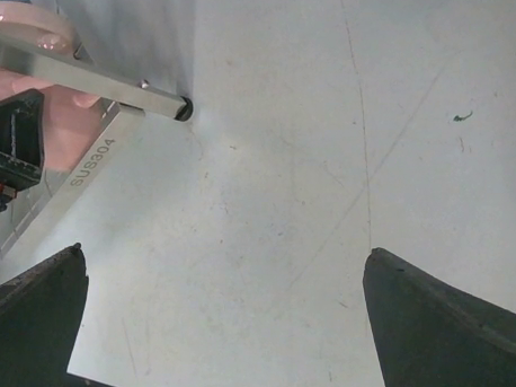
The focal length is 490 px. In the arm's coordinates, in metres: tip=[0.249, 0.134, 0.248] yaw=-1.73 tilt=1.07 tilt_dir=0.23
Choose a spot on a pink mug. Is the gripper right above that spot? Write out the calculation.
Pink mug: pixel (71, 111)
Where the gripper would land: (419, 241)
Gap right in the image ≈ -0.255 m
Gap up in the image ≈ 0.109 m
Image right, in the arm's axes = (cos(yaw), sin(yaw)) = (cos(-1.73), sin(-1.73)) = (-0.159, -0.987)
Image up, in the arm's axes = (-sin(yaw), cos(yaw)) = (0.987, -0.159)
Move = gap right · image right + gap up · image up = -0.255 · (-0.159, -0.987) + 0.109 · (0.987, -0.159) = (0.148, 0.234) m
New position = tip + move = (0.249, 0.134) + (0.148, 0.234) = (0.397, 0.368) m
Length of the move = √(0.148² + 0.234²) = 0.277 m
Lined up (within 0.02 m)? 0.277 ≥ 0.02, so no
